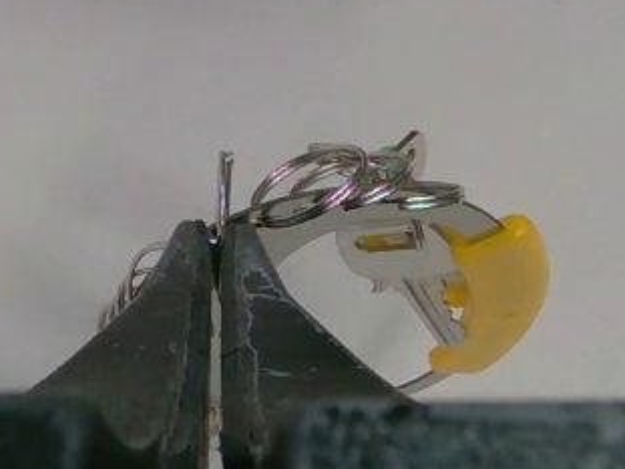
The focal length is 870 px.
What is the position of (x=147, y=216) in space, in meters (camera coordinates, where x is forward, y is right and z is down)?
(0.353, -0.068, -0.008)

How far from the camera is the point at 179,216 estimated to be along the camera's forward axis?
350 millimetres

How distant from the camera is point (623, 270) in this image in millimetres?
301

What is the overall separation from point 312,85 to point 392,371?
0.400ft

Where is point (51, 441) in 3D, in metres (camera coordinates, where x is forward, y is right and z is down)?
(0.033, -0.010, 0.008)

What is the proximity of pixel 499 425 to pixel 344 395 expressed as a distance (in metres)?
0.04

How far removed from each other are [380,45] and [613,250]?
0.12 metres

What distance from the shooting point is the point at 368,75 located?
353mm

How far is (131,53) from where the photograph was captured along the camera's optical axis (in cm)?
38.8

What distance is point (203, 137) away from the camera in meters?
0.36

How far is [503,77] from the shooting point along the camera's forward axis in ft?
1.11

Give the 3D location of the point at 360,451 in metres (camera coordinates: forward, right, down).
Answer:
(0.034, 0.002, 0.008)

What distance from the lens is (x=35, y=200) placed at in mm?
371

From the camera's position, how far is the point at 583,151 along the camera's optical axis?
0.32m

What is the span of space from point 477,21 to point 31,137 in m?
0.20

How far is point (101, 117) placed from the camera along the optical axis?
37.8 centimetres

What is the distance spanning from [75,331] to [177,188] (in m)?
0.07

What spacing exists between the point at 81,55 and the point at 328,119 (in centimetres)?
12.9
